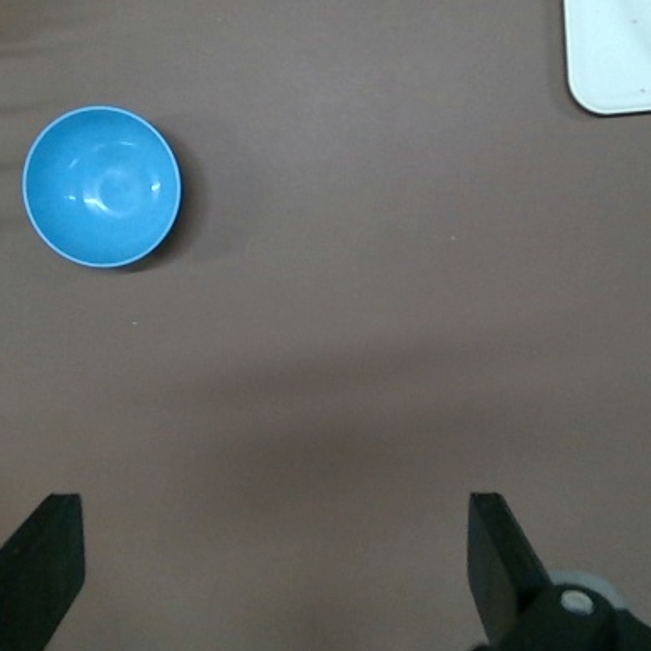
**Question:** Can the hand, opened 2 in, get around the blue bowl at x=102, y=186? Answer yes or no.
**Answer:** no

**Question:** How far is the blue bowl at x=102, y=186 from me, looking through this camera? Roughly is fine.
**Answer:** Close to 59 cm.

